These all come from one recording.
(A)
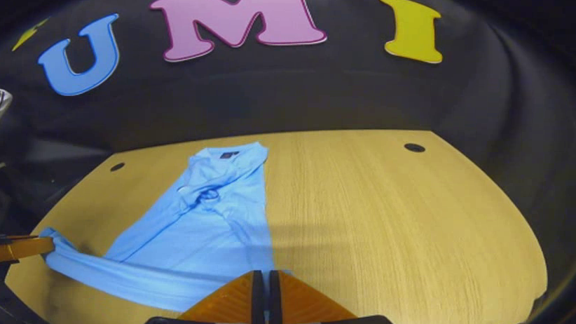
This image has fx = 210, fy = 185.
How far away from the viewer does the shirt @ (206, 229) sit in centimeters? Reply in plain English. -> Around 28.2 cm.
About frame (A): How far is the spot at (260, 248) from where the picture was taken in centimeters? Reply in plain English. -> Somewhere near 25.0 cm.
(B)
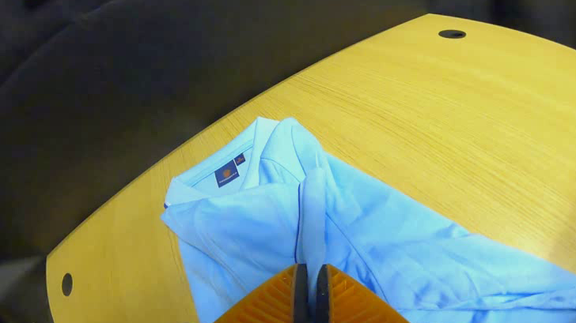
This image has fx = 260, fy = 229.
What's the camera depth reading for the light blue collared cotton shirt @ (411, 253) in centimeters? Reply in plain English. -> It's about 14.3 cm away.
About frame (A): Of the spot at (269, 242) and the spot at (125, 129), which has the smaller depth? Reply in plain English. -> It looks like the spot at (269, 242) is nearer.
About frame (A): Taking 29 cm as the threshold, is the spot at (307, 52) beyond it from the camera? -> Yes.
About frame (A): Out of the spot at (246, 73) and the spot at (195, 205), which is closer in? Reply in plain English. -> The spot at (195, 205) is in front.
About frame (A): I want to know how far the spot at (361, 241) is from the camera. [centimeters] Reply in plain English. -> 25.2 cm.
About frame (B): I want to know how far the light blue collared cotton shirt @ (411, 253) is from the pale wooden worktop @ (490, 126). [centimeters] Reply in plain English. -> My estimate is 16.0 cm.
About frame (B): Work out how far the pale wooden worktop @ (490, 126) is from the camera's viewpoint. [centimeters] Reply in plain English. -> Approximately 18.5 cm.
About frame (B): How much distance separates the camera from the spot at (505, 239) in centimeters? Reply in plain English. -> Depth: 11.8 cm.
